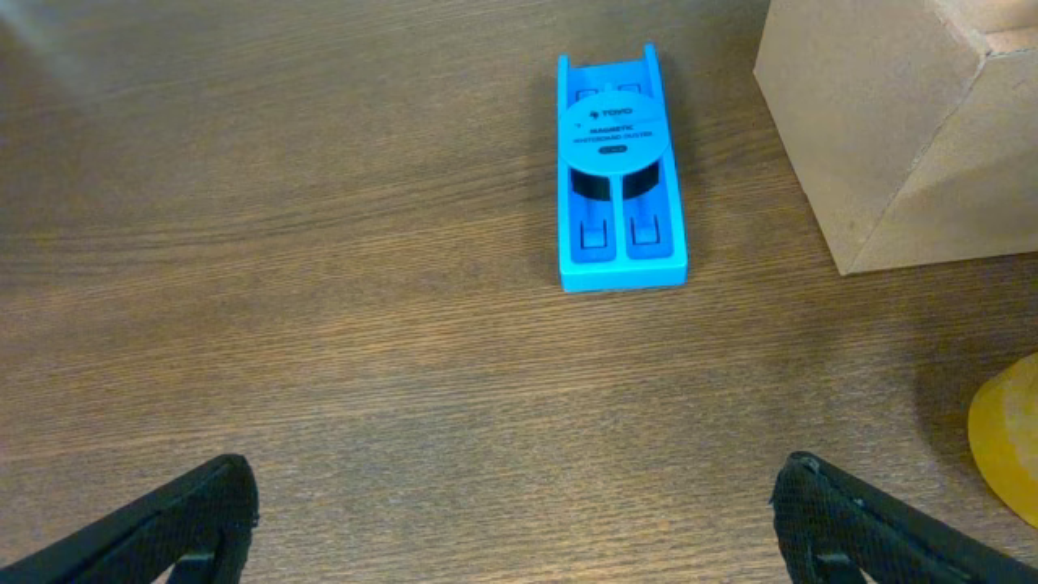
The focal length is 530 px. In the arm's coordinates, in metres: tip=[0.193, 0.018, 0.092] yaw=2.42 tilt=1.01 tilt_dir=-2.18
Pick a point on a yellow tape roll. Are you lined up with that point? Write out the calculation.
Yellow tape roll: at (1003, 407)
Where the gripper would land if lowered straight down: (569, 543)
Error right in the picture ≈ 0.142 m
Error up in the picture ≈ 0.036 m
Picture right, in the arm's axes = (cos(yaw), sin(yaw)) = (cos(2.42), sin(2.42)) = (-0.751, 0.661)
Picture up, in the arm's axes = (-sin(yaw), cos(yaw)) = (-0.661, -0.751)
Move = error right * picture right + error up * picture up = 0.142 * (-0.751, 0.661) + 0.036 * (-0.661, -0.751) = (-0.130, 0.067) m
Goal = tip + move = (0.193, 0.018) + (-0.130, 0.067) = (0.063, 0.085) m
Distance to move = sqrt((-0.130)^2 + 0.067^2) = 0.146 m
Lined up (within 0.02 m)? 0.146 >= 0.02, so no
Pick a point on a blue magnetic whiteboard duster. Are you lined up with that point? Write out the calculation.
Blue magnetic whiteboard duster: at (621, 221)
Where the gripper would land if lowered straight down: (569, 543)
Error right in the picture ≈ 0.030 m
Error up in the picture ≈ 0.121 m
Picture right, in the arm's axes = (cos(yaw), sin(yaw)) = (cos(2.42), sin(2.42)) = (-0.751, 0.661)
Picture up, in the arm's axes = (-sin(yaw), cos(yaw)) = (-0.661, -0.751)
Move = error right * picture right + error up * picture up = 0.030 * (-0.751, 0.661) + 0.121 * (-0.661, -0.751) = (-0.103, -0.071) m
Goal = tip + move = (0.193, 0.018) + (-0.103, -0.071) = (0.090, -0.053) m
Distance to move = sqrt((-0.103)^2 + (-0.071)^2) = 0.125 m
Lined up (within 0.02 m)? 0.125 >= 0.02, so no
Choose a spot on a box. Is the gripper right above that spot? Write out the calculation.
Box: at (899, 80)
Where the gripper would land if lowered straight down: (569, 543)
Error right in the picture ≈ 0.117 m
Error up in the picture ≈ 0.123 m
Picture right, in the arm's axes = (cos(yaw), sin(yaw)) = (cos(2.42), sin(2.42)) = (-0.751, 0.661)
Picture up, in the arm's axes = (-sin(yaw), cos(yaw)) = (-0.661, -0.751)
Move = error right * picture right + error up * picture up = 0.117 * (-0.751, 0.661) + 0.123 * (-0.661, -0.751) = (-0.169, -0.015) m
Goal = tip + move = (0.193, 0.018) + (-0.169, -0.015) = (0.024, 0.003) m
Distance to move = sqrt((-0.169)^2 + (-0.015)^2) = 0.170 m
Lined up (within 0.02 m)? 0.170 >= 0.02, so no
